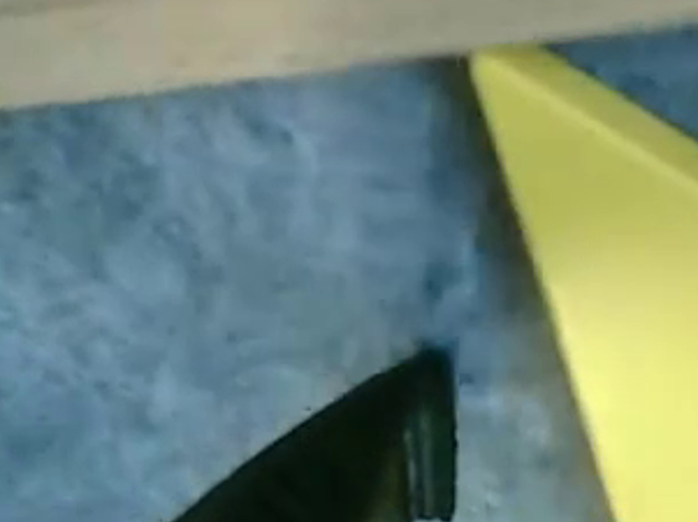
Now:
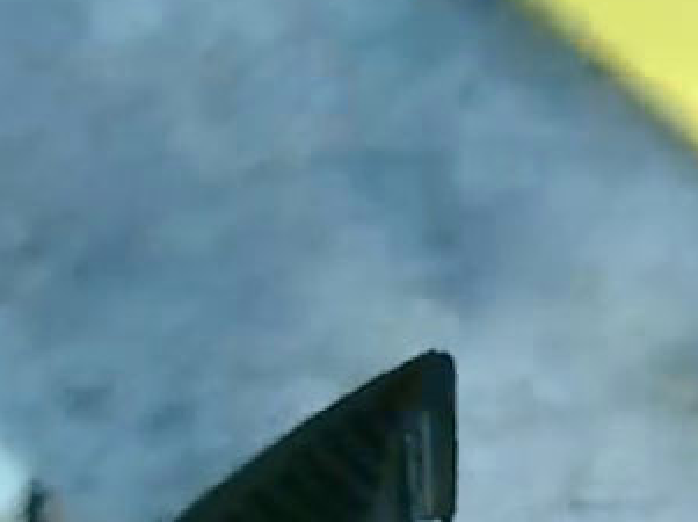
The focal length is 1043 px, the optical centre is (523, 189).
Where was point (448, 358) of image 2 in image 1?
on the gripper
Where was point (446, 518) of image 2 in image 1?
on the gripper
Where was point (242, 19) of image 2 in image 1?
[250, 318]
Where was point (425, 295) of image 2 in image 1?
out of view
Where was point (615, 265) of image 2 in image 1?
out of view
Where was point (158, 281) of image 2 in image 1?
[82, 467]
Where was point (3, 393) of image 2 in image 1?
out of view
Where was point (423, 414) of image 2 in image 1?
on the gripper
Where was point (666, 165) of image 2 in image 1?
out of view
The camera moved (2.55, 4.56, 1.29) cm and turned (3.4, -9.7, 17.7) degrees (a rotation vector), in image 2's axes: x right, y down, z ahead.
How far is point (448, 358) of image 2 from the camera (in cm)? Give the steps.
In image 1: it moves with the camera, so can't triangulate
Estimated depth ≈ 12.3 cm
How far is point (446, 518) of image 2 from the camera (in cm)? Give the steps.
In image 1: it moves with the camera, so can't triangulate
Estimated depth ≈ 11.7 cm
